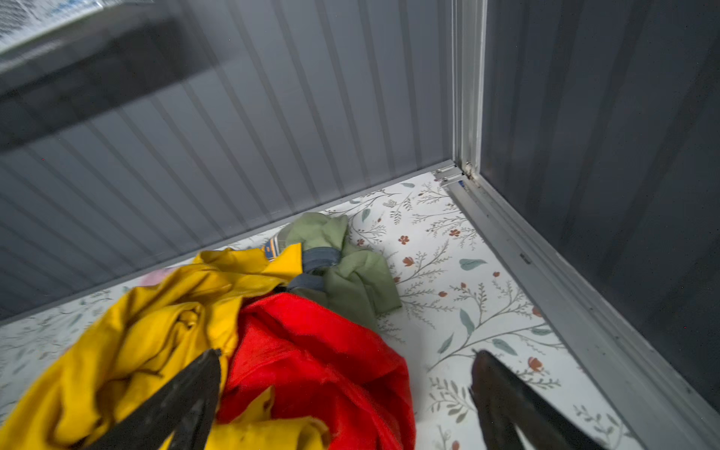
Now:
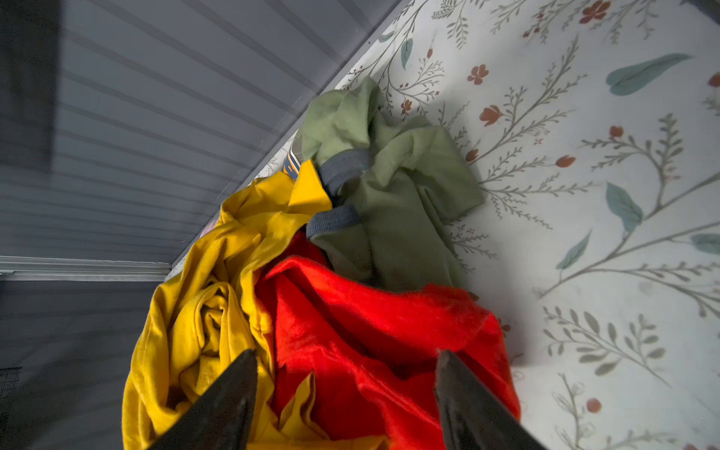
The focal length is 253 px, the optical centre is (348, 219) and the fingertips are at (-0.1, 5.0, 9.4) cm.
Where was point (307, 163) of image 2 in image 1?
[296, 245]
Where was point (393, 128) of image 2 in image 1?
[355, 247]
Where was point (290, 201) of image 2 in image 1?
[264, 269]
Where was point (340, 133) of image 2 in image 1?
[325, 236]
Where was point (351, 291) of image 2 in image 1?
[327, 319]
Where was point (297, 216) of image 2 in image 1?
[275, 278]
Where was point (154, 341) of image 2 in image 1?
[110, 333]
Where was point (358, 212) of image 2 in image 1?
[325, 287]
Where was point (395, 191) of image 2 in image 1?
[352, 281]
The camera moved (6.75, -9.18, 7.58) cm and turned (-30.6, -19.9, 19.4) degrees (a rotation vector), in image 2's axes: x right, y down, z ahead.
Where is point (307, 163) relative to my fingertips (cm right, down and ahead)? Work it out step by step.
Match in image 1: (296, 245)
Lens distortion: small
Corrected for the turn = (296, 245) rotated by (30.6, 19.9, -19.4) degrees = (372, 106)
Disparity in x = 372 - 307 = 65 px
Pixels from centre = 372 - 348 = 24 px
Depth = (focal length * move right - pixels from centre * move ahead) / disparity = (253 * 6.75 - 24 * 7.58) / 65 = (1707.75 - 181.92) / 65 = 1525.83 / 65 = 23.5 cm
Right of the camera: about -3.8 cm
Down from the camera: about -4.8 cm
Offset = (right, down, depth) - fingertips = (-3.8, -4.8, 23.5) - (-0.1, 5.0, 9.4) = (-3.7, -9.8, 14.1) cm
Between the fingers? no
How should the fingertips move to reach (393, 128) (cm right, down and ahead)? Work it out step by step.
Match in image 1: (355, 247)
Lens distortion: small, but non-square pixels can throw off triangulation
Depth: about 23.2 cm
Right of the camera: about 4.1 cm
Down from the camera: about -7.8 cm
Offset = (right, down, depth) - fingertips = (4.1, -7.8, 23.2) - (-0.1, 5.0, 9.4) = (4.2, -12.8, 13.8) cm
Between the fingers? no
